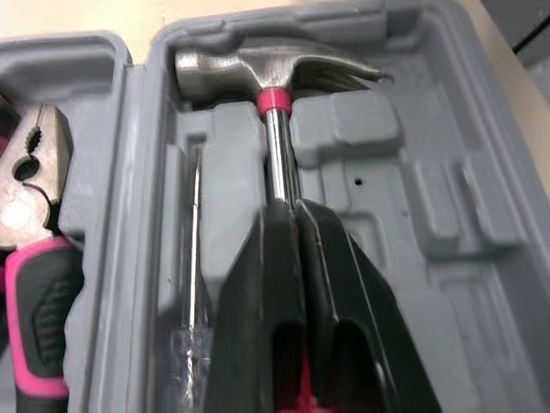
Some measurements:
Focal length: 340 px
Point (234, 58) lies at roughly 12.2 cm from the camera.
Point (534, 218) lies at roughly 9.5 cm from the camera.
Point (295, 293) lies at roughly 6.1 cm from the camera.
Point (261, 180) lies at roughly 10.4 cm from the camera.
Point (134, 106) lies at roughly 11.6 cm from the camera.
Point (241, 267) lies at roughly 7.1 cm from the camera.
